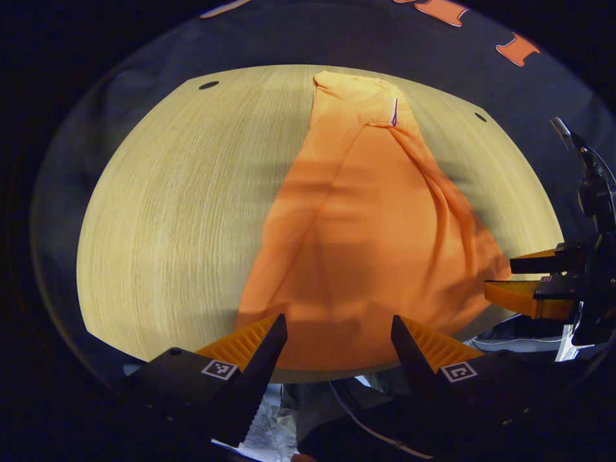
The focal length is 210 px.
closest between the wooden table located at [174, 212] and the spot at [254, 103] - The wooden table located at [174, 212]
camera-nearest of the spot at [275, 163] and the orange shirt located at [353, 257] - The orange shirt located at [353, 257]
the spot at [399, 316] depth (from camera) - 12.9 centimeters
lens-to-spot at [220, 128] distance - 25.8 centimeters
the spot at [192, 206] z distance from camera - 20.2 centimeters
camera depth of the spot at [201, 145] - 24.1 centimeters
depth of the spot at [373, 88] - 34.8 centimeters
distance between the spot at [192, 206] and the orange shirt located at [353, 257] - 18.2 centimeters
